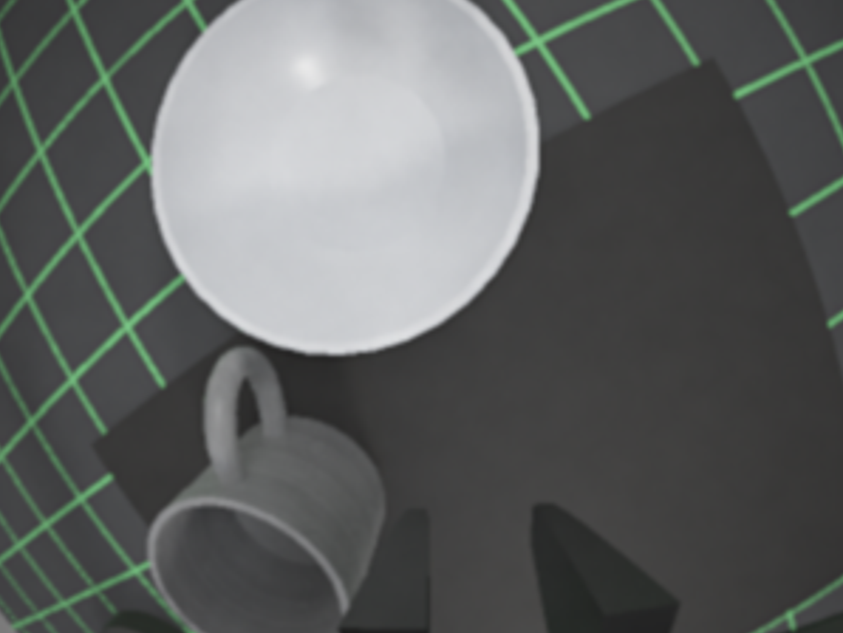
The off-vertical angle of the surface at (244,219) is 46°.
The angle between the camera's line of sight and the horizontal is 78°.
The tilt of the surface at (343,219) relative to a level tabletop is 1°.
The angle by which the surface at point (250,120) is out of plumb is 49°.
